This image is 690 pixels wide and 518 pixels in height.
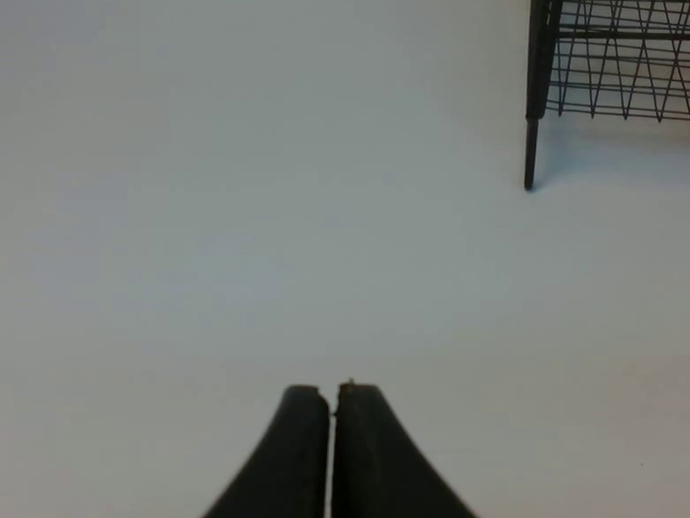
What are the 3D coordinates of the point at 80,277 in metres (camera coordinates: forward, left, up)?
(0.342, 0.114, -0.008)

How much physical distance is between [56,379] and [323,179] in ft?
0.508

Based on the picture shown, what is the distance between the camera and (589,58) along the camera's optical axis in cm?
45.1

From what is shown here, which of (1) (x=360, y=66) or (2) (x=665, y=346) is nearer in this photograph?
(2) (x=665, y=346)

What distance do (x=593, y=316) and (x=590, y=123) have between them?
13.3 centimetres

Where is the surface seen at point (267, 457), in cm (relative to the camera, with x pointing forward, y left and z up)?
(9.2, 0.9, -2.3)

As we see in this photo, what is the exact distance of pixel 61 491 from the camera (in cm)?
26.8

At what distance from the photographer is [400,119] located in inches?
16.46

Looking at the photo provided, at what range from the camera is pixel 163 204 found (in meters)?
0.376

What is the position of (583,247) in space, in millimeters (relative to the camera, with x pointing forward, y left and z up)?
(346, -102, 5)

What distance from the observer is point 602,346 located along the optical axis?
0.307 metres

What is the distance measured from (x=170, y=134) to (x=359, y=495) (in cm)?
35.3

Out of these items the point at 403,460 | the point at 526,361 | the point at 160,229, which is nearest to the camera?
the point at 403,460

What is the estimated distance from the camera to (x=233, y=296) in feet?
1.086

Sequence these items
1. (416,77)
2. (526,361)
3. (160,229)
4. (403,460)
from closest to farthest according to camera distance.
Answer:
(403,460), (526,361), (160,229), (416,77)

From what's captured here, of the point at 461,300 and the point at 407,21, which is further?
the point at 407,21

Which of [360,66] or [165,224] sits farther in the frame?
[360,66]

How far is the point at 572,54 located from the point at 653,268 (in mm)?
163

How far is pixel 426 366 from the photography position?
30.3cm

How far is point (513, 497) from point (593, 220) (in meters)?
0.146

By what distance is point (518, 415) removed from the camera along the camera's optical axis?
286mm

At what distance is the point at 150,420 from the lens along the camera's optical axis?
0.288 metres

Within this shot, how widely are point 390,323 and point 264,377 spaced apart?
55 millimetres
